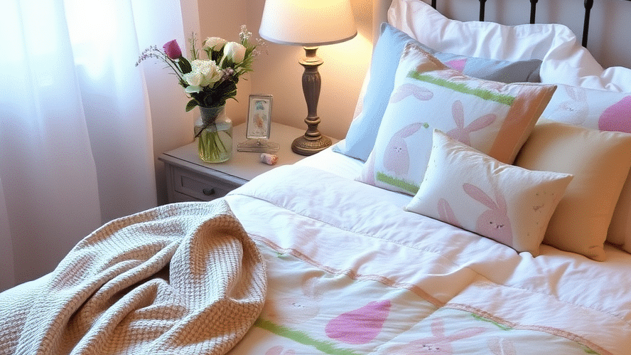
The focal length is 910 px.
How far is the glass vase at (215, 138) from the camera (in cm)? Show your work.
Edge pixels: (212, 106), (214, 163)
Real size ≈ 19.3 cm
Size in the image = √((214 - 212)² + (163 - 106)²) = 57 px
Distance = focal length · real size / size in the image = 910 · 19.3 / 57 = 308.1 cm
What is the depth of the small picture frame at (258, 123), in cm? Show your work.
Edge pixels: (257, 94), (257, 152)
Real size ≈ 20.8 cm
Size in the image = 152 - 94 = 58 px
Distance = focal length · real size / size in the image = 910 · 20.8 / 58 = 326.3 cm
